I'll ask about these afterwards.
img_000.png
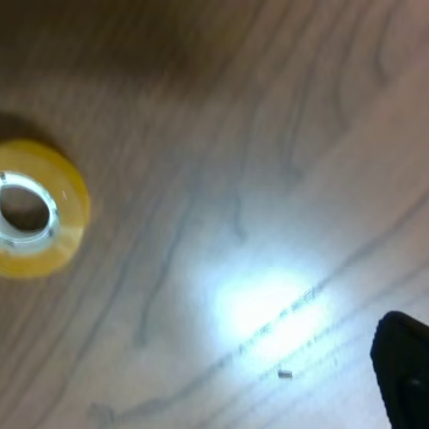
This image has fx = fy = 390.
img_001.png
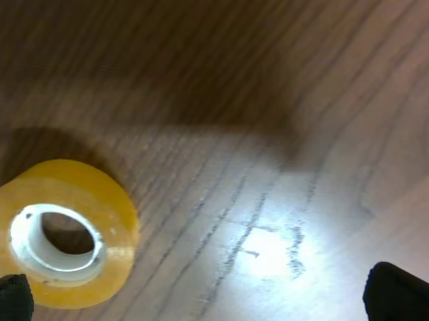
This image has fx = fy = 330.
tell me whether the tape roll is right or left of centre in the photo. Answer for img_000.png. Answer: left
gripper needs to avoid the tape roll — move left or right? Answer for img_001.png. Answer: right
